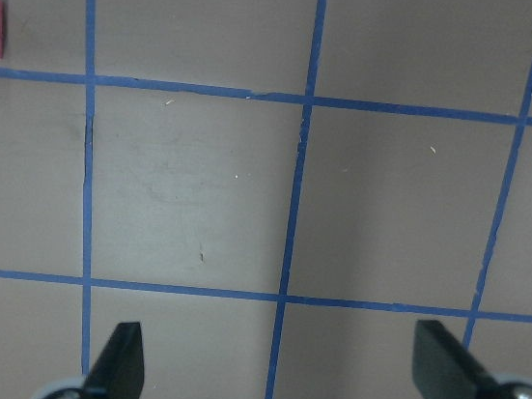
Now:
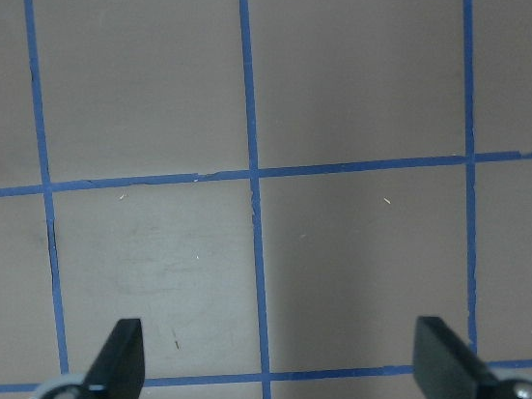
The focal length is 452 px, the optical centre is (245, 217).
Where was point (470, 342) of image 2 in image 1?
[476, 293]
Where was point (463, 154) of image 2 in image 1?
[517, 115]
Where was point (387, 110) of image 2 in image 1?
[455, 57]
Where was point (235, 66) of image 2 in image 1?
out of view
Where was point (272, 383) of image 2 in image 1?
[287, 304]
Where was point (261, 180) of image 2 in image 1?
[314, 108]
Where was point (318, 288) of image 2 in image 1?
[348, 223]
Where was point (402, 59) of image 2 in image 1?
[482, 5]
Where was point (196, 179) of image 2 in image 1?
[248, 96]
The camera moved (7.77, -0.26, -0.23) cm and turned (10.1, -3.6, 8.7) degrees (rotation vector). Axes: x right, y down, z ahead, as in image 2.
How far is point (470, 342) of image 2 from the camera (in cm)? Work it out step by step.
Same point in image 1: (476, 293)
Lens distortion: small
With the camera's turn undone = (476, 293) rotated by (-10.1, 3.6, -8.7) degrees = (539, 341)
Disparity in x = 539 - 470 = 69 px
Pixels from centre = 539 - 245 = 294 px
Depth = (focal length · move right - pixels from centre · move ahead) / disparity = (452 · 7.77 - 294 · (-0.23)) / 69 = (3512.04 - (-67.62)) / 69 = 3579.66 / 69 = 51.9 cm
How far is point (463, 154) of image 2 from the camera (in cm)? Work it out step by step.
Same point in image 1: (517, 115)
Lens distortion: small
With the camera's turn undone = (517, 115) rotated by (-10.1, 3.6, -8.7) degrees = (535, 152)
Disparity in x = 535 - 463 = 72 px
Pixels from centre = 535 - 245 = 290 px
Depth = (focal length · move right - pixels from centre · move ahead) / disparity = (452 · 7.77 - 290 · (-0.23)) / 72 = (3512.04 - (-66.7)) / 72 = 3578.74 / 72 = 49.7 cm
